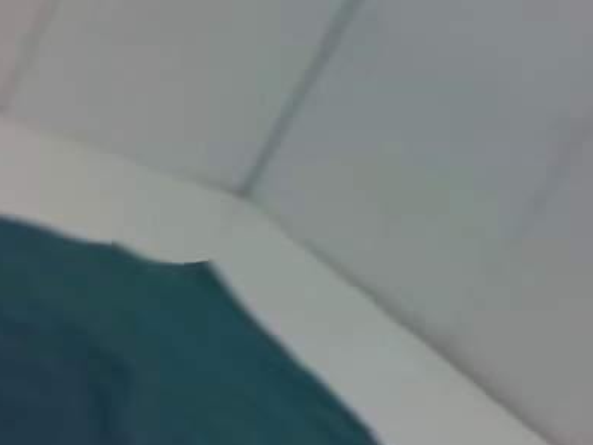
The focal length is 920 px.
Distance of the surface at (77,12) relative to the surface at (379,269) (inches)? A rough figure will do. My estimate is 17 inches.
Say the depth of the surface at (77,12). Give it in inches. A rough figure will do. Roughly 38 inches.
the depth at the surface at (198,124) (inches)? A rough figure will do. That's 45 inches.
